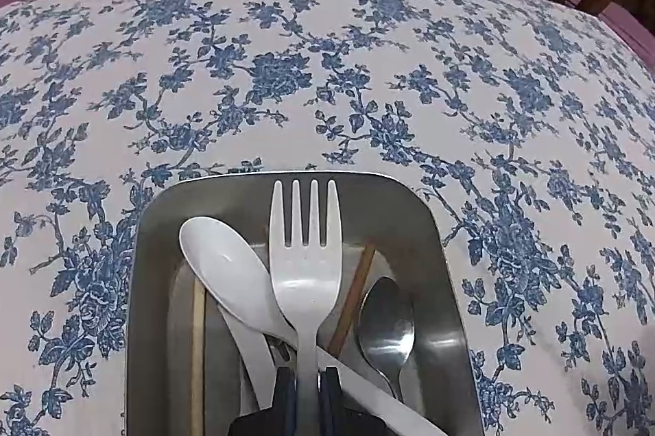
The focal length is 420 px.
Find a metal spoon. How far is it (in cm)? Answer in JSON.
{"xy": [386, 324], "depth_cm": 19.2}
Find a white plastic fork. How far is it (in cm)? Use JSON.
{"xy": [306, 249], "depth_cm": 15.3}
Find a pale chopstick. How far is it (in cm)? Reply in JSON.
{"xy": [197, 358], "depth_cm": 18.8}
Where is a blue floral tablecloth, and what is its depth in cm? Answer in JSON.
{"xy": [35, 153], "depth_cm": 24.5}
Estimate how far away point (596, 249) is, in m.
0.245
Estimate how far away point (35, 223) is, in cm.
21.6
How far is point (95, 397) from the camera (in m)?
0.175
